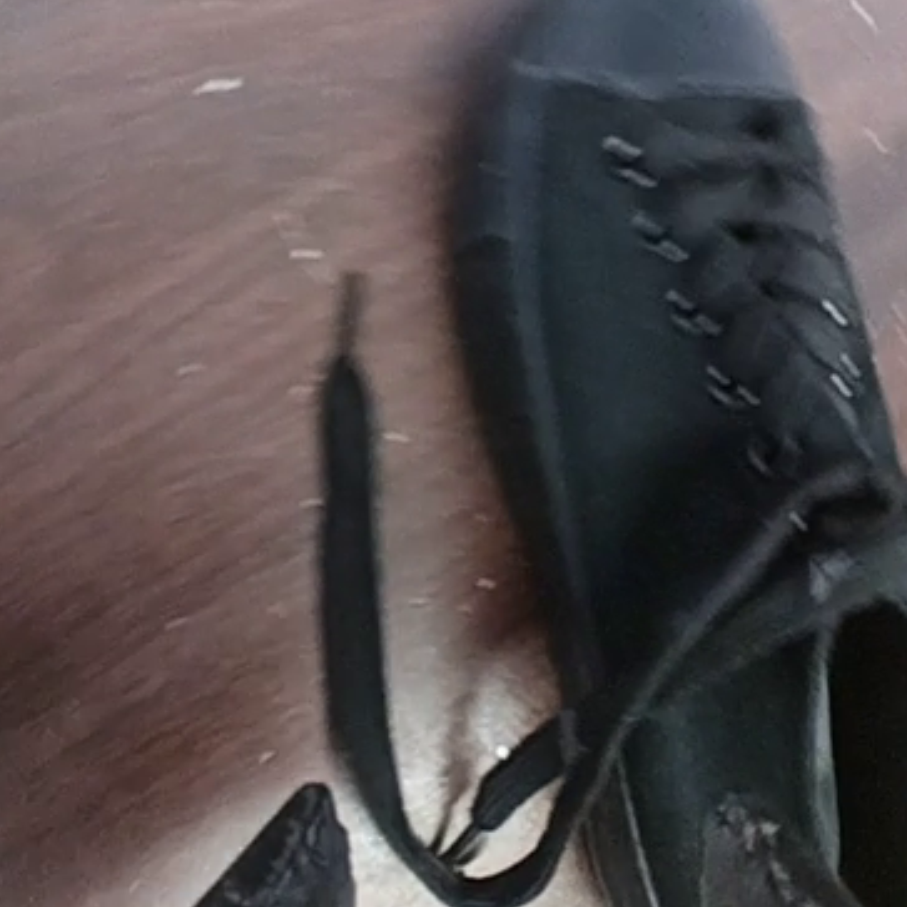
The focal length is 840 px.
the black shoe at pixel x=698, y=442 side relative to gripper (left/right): right
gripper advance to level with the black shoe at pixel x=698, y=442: 8 centimeters
